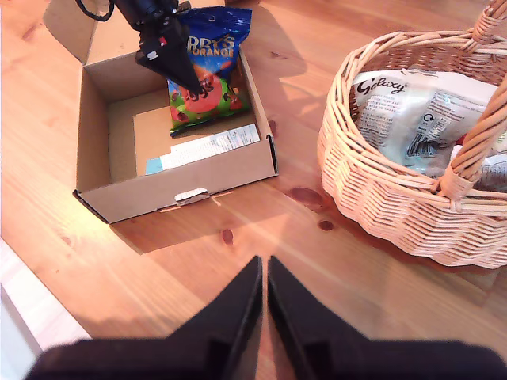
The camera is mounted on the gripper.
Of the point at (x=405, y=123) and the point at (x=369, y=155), the point at (x=369, y=155) is higher.
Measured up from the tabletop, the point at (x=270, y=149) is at 5.2 cm.
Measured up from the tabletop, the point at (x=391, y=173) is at 11.8 cm.
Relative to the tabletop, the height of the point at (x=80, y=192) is 6.8 cm.
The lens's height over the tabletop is 33.0 cm.
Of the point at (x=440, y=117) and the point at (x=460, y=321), the point at (x=460, y=321) is lower.
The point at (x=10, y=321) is 0.0 cm above the tabletop.
